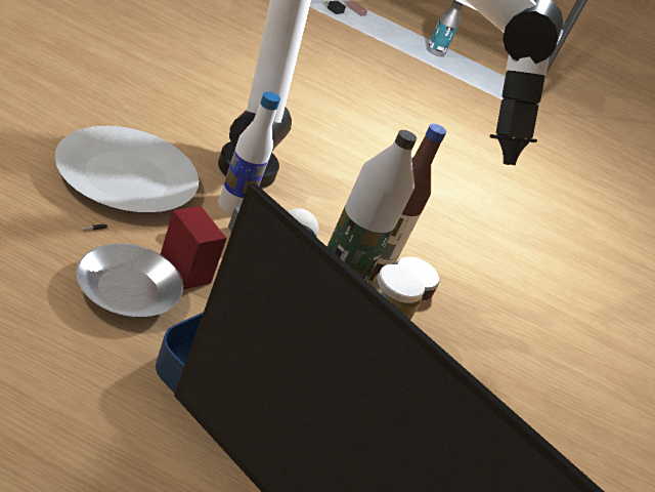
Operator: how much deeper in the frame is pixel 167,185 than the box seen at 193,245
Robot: About 0.23 m
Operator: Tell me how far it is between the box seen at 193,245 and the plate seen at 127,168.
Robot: About 0.31 m
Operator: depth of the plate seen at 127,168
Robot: About 1.48 m
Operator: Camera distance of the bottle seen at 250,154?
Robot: About 1.41 m
